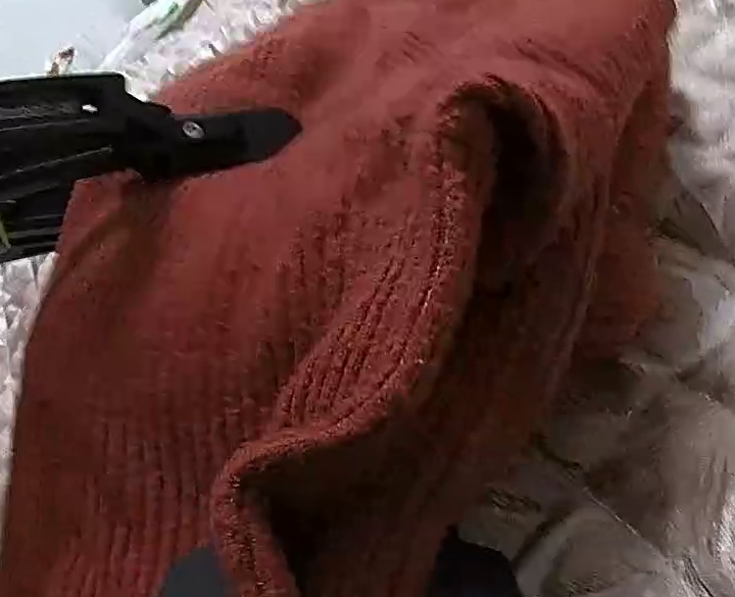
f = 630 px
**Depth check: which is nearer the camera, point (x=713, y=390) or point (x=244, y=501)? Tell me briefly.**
Point (x=244, y=501), it seems.

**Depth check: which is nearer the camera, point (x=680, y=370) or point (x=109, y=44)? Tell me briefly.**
Point (x=680, y=370), it seems.

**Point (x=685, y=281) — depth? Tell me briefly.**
13.9 centimeters, roughly.

